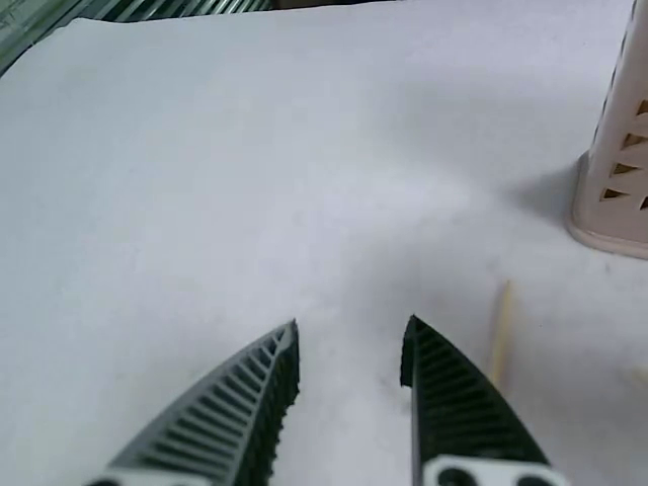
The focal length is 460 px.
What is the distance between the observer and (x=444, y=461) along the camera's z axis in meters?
0.08

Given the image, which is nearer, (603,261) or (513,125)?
(603,261)

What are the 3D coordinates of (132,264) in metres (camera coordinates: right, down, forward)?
(-0.115, 0.013, 0.275)

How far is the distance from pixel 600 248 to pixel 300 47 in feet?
0.95

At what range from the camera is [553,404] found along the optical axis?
0.595 feet

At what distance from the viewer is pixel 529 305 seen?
0.21 metres

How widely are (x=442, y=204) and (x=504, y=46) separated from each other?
15.9 centimetres

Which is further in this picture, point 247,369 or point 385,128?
point 385,128

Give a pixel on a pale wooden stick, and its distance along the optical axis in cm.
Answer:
[498,335], 20.3 cm

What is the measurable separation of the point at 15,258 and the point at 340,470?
253mm

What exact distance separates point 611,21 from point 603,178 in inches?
7.94

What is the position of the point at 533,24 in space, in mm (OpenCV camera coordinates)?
(157, -164, 343)

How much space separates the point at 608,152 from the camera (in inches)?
7.40

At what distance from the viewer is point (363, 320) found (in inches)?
8.71

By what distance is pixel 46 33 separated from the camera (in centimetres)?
55.7

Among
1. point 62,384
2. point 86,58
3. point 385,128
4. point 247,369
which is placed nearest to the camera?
point 247,369

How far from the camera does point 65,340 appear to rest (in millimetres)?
251

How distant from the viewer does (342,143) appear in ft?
1.00
